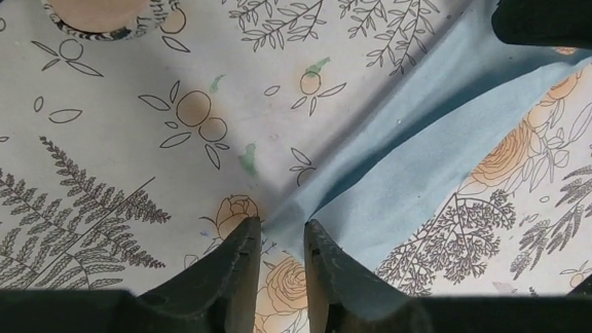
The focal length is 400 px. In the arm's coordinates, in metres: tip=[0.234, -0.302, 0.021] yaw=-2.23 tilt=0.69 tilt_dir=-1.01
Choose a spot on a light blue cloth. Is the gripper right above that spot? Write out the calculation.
Light blue cloth: pixel (475, 85)
Where the gripper would land: (275, 221)
Error right in the image ≈ 0.084 m
Error up in the image ≈ 0.054 m
Image right, in the arm's axes = (cos(yaw), sin(yaw)) = (cos(-2.23), sin(-2.23)) = (-0.612, -0.790)
Image up, in the arm's axes = (-sin(yaw), cos(yaw)) = (0.790, -0.612)
Move = error right × image right + error up × image up = 0.084 × (-0.612, -0.790) + 0.054 × (0.790, -0.612) = (-0.009, -0.099) m
Goal = tip + move = (0.234, -0.302) + (-0.009, -0.099) = (0.225, -0.401) m
Distance to move = √((-0.009)² + (-0.099)²) = 0.099 m
Lined up (within 0.02 m)? 0.099 ≥ 0.02, so no
